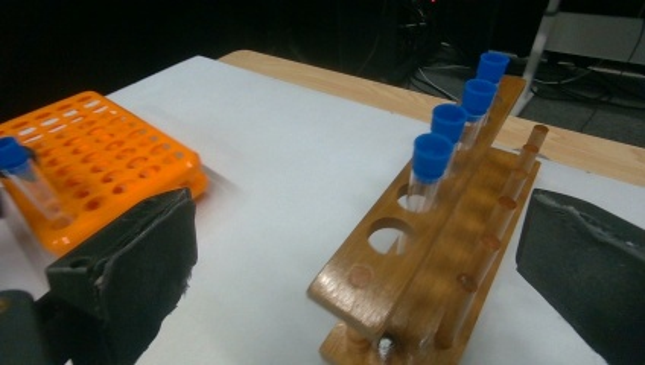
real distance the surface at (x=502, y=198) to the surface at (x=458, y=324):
73 millimetres
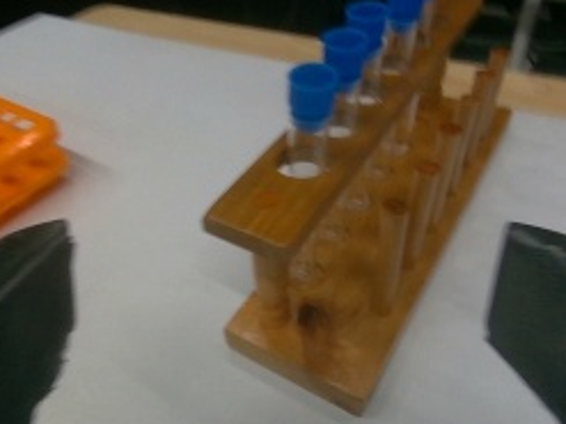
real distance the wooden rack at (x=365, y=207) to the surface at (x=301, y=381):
107 millimetres
